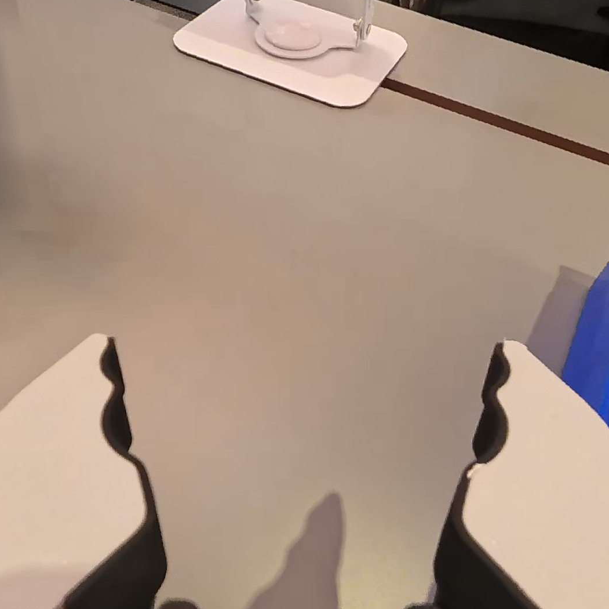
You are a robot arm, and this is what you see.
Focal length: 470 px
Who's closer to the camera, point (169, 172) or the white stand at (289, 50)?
Should be point (169, 172).

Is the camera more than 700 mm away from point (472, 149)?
Nope.

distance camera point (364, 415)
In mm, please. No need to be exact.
Somewhere near 292 mm.

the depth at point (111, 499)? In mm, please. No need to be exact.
Roughly 70 mm.

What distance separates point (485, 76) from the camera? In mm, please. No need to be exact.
That's 553 mm.

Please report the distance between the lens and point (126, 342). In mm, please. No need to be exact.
Close to 313 mm.

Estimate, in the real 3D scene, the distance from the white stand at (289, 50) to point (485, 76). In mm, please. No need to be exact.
Looks like 216 mm.

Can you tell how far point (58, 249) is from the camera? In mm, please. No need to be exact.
Point (58, 249) sits about 359 mm away.

